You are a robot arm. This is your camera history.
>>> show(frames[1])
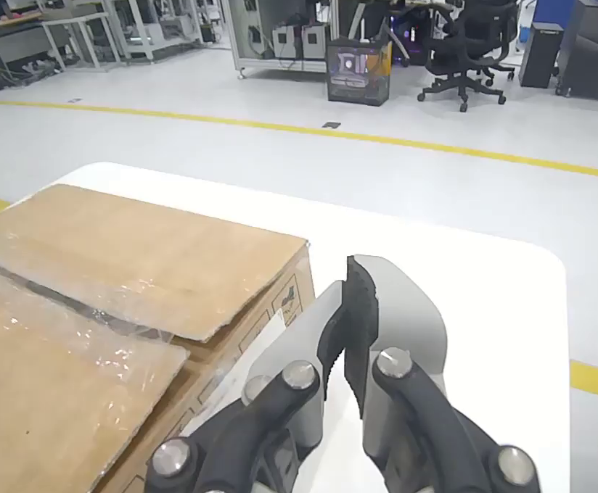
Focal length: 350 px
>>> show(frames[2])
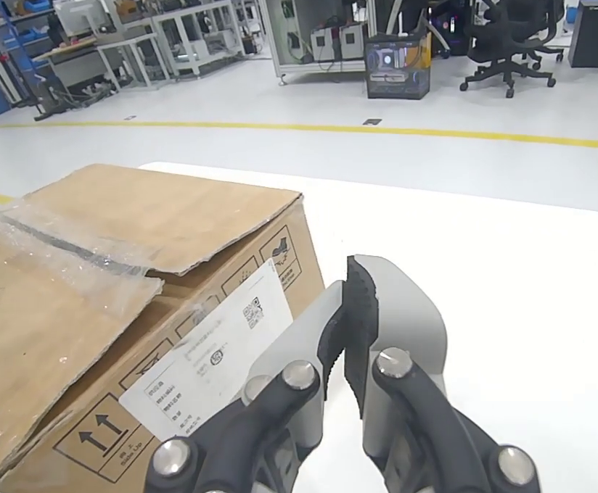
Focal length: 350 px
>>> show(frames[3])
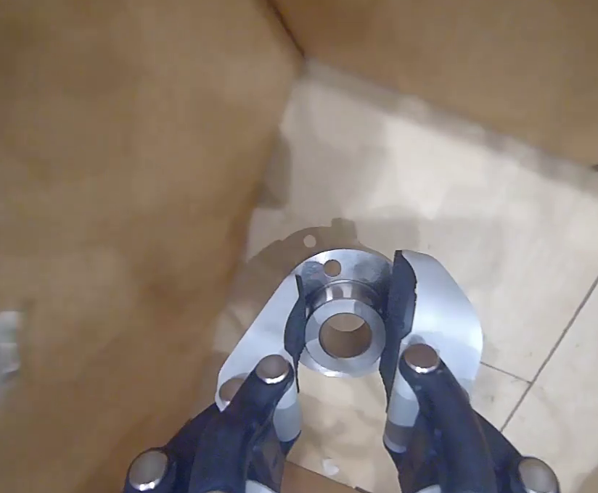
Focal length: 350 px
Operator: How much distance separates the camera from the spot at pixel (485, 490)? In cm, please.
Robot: 5 cm
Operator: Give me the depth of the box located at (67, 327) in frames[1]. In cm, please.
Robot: 24 cm
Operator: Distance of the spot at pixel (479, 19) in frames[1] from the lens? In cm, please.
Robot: 243 cm
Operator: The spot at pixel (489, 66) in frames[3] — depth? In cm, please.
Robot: 10 cm
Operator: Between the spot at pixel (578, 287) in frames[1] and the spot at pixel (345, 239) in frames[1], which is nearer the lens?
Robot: the spot at pixel (345, 239) in frames[1]
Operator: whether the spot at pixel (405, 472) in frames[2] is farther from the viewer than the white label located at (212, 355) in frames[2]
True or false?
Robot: false
